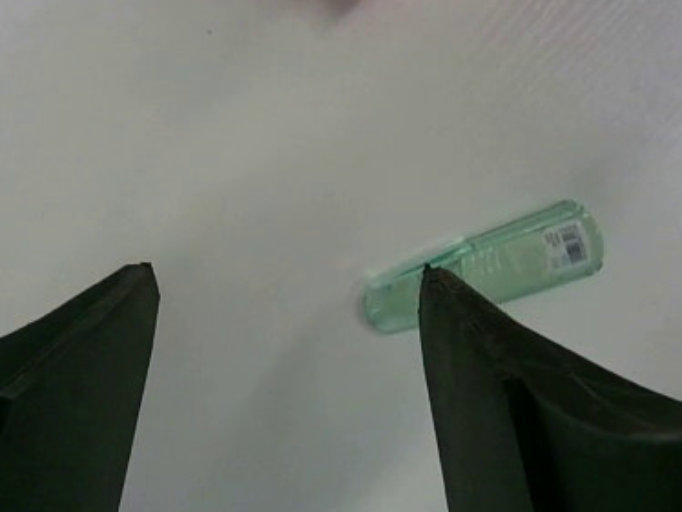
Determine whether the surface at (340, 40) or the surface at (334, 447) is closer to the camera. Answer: the surface at (340, 40)
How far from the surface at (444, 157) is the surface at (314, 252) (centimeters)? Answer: approx. 5.7 cm
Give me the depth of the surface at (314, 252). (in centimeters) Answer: approx. 26.0 cm
